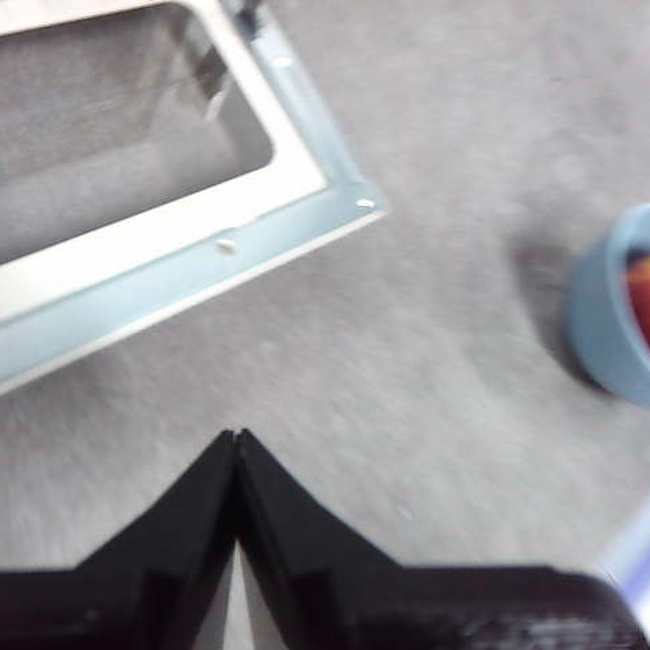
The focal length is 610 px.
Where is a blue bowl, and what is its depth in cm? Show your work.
Position in the image: (608, 341)
Opposite edges: (612, 228), (612, 392)
Size in the image = 392 - 228 = 164 px
True size ≈ 9.0 cm
Distance from the camera = focal length * true size / size in the image = 610 * 9.0 / 164 = 33.5 cm
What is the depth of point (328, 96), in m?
0.354
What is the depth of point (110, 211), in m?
0.282
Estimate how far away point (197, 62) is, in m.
0.325
